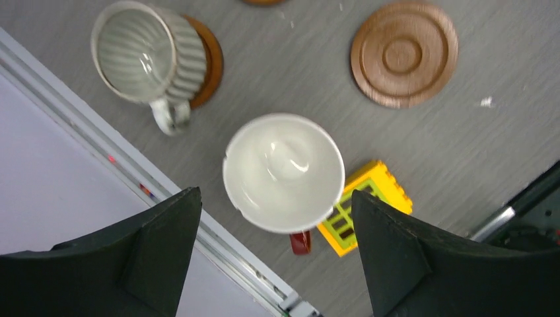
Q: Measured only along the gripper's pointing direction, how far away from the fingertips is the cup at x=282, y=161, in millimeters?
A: About 131 millimeters.
